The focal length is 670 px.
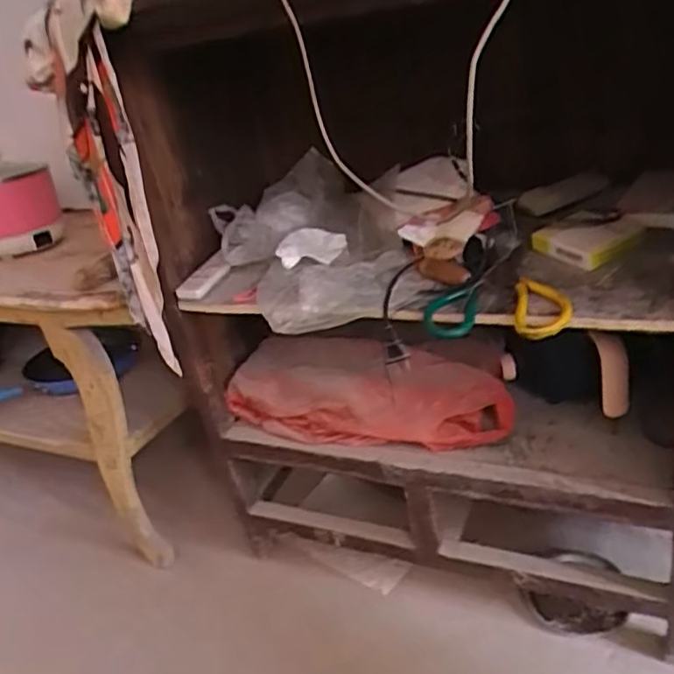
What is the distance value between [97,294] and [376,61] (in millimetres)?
458

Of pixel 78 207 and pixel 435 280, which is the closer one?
pixel 435 280

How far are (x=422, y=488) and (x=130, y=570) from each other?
1.967ft

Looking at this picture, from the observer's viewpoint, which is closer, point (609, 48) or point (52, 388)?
point (609, 48)

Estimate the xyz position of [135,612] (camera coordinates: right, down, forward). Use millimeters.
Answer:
(-336, 458, 1118)

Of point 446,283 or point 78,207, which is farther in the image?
point 78,207

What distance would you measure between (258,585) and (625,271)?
713 mm

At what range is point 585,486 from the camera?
2.501ft

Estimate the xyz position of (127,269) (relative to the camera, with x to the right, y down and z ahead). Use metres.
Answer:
(-0.259, -0.084, 0.829)

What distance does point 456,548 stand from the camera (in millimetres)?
904

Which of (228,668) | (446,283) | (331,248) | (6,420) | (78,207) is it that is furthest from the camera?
(78,207)

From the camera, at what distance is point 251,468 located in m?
1.08

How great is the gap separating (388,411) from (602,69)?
572 mm

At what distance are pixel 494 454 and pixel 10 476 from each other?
117.6cm

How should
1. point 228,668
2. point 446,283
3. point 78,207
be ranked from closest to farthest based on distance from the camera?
point 446,283 < point 228,668 < point 78,207

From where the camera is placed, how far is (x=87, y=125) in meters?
0.82

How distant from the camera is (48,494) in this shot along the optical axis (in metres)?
1.45

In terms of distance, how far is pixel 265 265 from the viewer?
33.71 inches

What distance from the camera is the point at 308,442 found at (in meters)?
0.94

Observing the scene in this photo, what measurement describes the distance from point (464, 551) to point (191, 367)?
1.471 feet

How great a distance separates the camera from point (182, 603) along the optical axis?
1.09 metres

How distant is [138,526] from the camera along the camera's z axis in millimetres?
1136

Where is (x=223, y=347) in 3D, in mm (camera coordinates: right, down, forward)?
(-169, 16, 1002)
